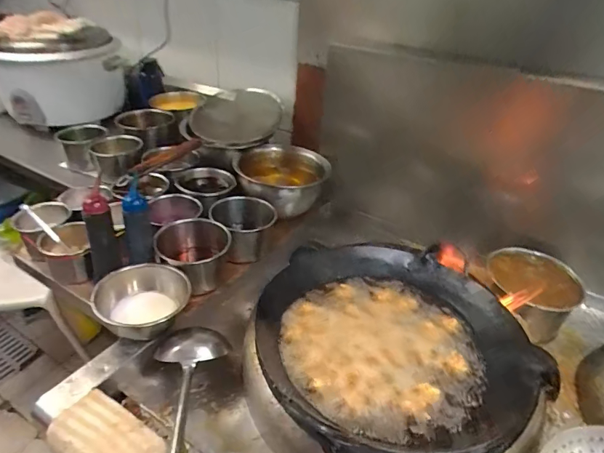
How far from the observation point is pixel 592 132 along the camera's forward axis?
3.039 ft

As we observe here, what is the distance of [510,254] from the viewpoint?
945mm

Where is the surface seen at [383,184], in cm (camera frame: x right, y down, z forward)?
(24.9, -12.9, 127.4)

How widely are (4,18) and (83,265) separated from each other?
1.09m

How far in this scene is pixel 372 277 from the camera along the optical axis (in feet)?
2.85

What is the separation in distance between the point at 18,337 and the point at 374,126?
159.2 cm

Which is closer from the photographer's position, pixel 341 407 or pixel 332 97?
pixel 341 407

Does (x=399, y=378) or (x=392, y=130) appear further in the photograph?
(x=392, y=130)

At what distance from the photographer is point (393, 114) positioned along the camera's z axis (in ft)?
3.77

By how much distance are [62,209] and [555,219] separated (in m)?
1.19

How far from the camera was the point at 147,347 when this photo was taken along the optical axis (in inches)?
30.06

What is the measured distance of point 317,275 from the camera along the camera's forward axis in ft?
2.81

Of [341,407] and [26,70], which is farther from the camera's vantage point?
[26,70]

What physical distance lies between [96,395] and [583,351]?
0.95 metres

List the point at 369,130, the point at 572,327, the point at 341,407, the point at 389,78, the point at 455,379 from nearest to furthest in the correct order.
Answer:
the point at 341,407, the point at 455,379, the point at 572,327, the point at 389,78, the point at 369,130

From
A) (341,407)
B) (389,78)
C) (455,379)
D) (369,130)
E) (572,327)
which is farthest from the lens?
(369,130)

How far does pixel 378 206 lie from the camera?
130.9 centimetres

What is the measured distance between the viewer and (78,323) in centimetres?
143.1

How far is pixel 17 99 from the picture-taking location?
1.34 metres

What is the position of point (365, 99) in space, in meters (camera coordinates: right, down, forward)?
(0.165, -0.333, 1.089)

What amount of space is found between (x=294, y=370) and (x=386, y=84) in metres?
0.76

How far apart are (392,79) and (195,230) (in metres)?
0.62

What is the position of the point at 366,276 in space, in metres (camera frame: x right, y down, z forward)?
(0.135, 0.105, 0.871)
